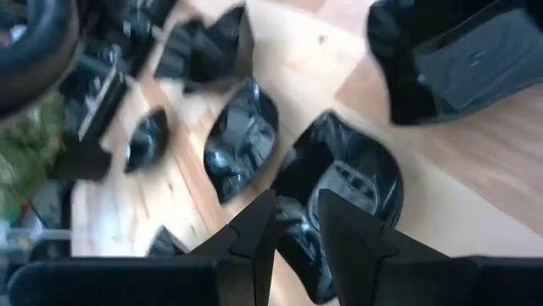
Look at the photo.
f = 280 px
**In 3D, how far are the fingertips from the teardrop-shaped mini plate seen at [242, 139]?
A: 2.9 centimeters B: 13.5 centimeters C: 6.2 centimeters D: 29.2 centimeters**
B

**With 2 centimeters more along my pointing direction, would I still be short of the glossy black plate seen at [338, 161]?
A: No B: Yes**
B

